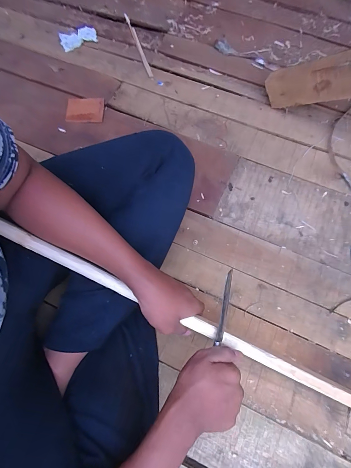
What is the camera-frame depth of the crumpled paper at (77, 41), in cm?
87.0
